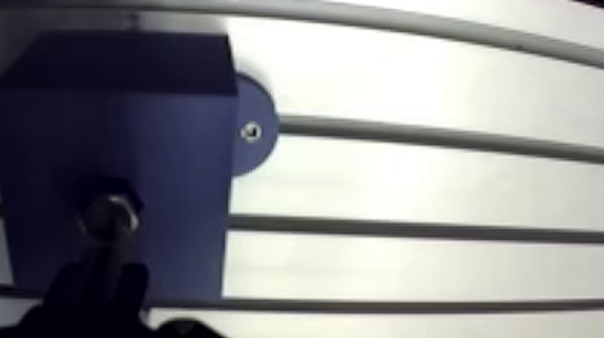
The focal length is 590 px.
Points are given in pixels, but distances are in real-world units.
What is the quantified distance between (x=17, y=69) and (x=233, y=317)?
175mm

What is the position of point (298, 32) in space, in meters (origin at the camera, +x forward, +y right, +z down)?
(0.230, 0.000, -0.054)

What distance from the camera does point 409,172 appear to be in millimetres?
267

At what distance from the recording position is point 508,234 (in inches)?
11.80

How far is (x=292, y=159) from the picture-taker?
0.842 ft

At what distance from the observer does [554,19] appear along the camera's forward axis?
241 millimetres

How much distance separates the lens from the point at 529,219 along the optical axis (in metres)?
0.291

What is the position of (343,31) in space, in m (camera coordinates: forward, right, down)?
(0.232, 0.017, -0.055)

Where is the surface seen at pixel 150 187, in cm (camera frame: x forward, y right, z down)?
(17.4, -4.6, 0.5)

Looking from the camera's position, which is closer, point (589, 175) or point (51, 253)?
point (51, 253)

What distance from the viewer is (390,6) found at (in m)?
0.230

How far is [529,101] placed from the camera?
10.21 inches

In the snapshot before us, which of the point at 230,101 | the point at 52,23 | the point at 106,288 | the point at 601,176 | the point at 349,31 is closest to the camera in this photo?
the point at 106,288

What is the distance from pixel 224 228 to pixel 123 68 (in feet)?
0.198

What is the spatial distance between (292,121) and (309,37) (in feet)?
0.131

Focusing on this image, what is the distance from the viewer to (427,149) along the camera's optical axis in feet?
0.864

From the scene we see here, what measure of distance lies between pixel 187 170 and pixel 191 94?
24mm

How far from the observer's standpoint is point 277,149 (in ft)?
0.829

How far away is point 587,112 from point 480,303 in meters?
0.125

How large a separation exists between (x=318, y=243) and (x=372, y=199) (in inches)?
1.33

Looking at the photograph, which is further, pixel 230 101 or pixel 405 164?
pixel 405 164

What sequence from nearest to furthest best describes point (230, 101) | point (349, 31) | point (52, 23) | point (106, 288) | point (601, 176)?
point (106, 288) → point (230, 101) → point (52, 23) → point (349, 31) → point (601, 176)

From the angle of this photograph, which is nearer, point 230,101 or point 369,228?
point 230,101
